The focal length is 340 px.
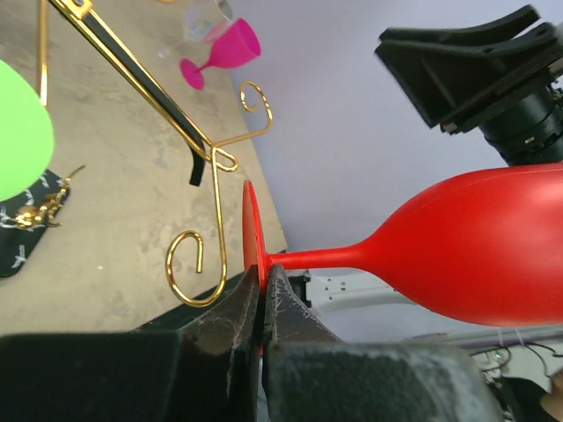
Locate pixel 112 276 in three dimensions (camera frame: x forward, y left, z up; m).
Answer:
(0.475, 0.243, -0.088)

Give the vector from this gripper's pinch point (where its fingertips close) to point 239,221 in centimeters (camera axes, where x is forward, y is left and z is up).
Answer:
(62.7, 9.6, 0.7)

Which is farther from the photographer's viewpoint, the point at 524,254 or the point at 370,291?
the point at 370,291

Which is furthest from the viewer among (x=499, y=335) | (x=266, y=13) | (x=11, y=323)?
(x=266, y=13)

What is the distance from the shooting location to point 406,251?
0.154 meters

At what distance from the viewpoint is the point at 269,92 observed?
938 millimetres

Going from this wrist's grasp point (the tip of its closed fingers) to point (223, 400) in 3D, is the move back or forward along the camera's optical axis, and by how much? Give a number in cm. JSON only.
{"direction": "back", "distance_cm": 9.5}

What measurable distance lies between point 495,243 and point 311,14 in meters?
0.887

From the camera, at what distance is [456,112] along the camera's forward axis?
0.279 m

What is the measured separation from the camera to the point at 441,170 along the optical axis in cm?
76.3

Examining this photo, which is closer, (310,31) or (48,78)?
(48,78)

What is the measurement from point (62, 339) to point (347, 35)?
0.925m

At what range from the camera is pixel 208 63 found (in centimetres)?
75.9

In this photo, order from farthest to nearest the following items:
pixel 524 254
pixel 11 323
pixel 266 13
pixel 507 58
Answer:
1. pixel 266 13
2. pixel 11 323
3. pixel 507 58
4. pixel 524 254

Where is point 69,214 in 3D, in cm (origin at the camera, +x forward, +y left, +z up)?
(44.9, 28.6, 0.0)

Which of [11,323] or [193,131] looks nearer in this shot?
[193,131]

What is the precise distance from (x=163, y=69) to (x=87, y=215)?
37.9 cm

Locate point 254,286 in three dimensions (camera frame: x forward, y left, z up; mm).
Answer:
(116, 11, -24)

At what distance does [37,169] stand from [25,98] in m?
0.034

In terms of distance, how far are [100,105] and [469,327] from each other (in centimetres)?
84.4

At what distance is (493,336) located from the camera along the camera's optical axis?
71.0 centimetres

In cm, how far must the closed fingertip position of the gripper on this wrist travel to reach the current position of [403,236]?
6.4

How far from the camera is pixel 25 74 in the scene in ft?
1.485

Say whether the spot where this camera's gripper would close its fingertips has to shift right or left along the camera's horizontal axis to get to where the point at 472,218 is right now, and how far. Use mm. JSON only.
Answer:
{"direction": "right", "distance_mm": 89}

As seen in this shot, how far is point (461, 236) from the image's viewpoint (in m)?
0.146

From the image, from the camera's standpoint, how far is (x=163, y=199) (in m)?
0.598

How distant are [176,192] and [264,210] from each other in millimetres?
299
